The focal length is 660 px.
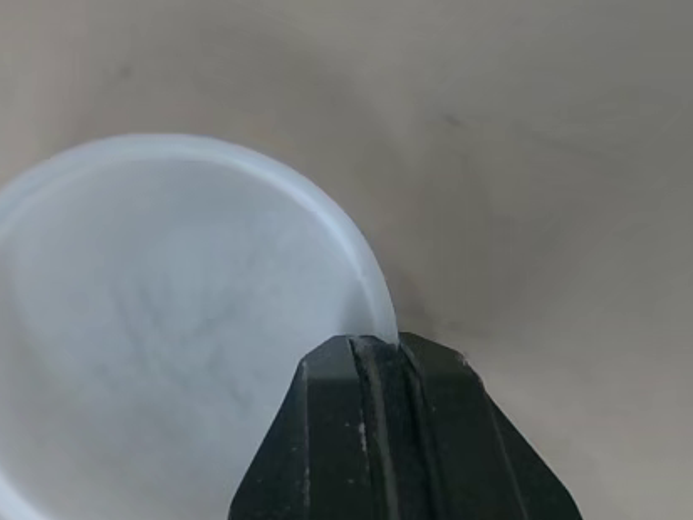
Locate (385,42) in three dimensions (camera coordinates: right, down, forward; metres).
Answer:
(0.005, -0.030, 0.094)

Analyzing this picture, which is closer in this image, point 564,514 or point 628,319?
point 564,514

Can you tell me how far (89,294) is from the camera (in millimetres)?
98

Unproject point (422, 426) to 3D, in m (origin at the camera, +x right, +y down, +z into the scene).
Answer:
(0.008, 0.017, 0.068)

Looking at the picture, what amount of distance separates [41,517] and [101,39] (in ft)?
0.228

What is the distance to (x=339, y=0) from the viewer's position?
0.093 meters

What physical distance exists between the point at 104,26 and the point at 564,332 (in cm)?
8.0

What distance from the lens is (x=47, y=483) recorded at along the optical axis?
9.5 centimetres

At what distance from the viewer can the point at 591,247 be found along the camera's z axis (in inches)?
3.84

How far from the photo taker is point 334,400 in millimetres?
75

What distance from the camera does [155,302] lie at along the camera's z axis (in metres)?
0.099

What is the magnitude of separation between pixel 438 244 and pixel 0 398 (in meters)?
0.068

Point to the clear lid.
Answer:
[135, 361]

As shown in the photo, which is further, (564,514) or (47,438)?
(47,438)

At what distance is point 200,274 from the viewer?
9.8 cm

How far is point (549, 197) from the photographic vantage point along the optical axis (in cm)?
9.7

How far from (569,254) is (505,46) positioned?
31mm
